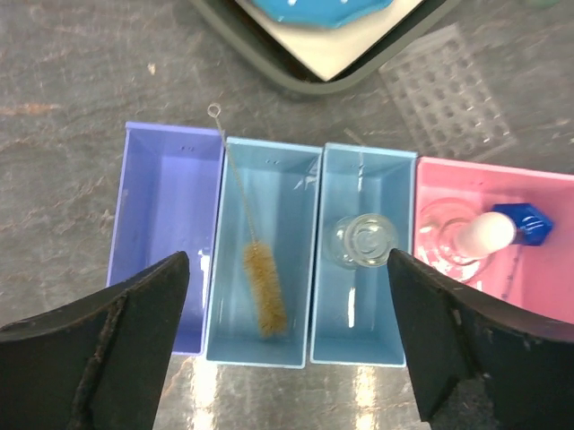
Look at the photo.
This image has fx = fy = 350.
Left or right: which direction should I push the pink bin located at (541, 290) to widen its gap from the photo's centre line? right
If the pink bin located at (541, 290) were slid straight up to the top edge of the photo, would it still be in the right half? yes
